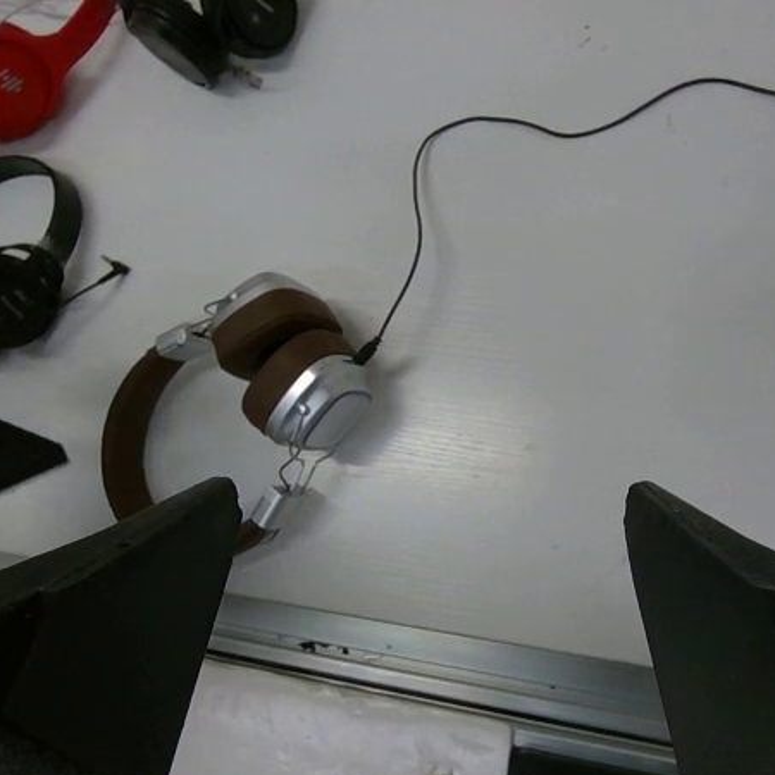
Judging by the photo, is the brown headband located at x=138, y=395 left of the gripper fingertips or right of them? -> left
camera fixed. does the earcup located at x=257, y=328 move left or right to get centred horizontally? -> right
Is 0.3 m of forward travel enough to carry the fingertips beyond the point where they line up with the earcup located at x=257, y=328? (yes/no) -> yes
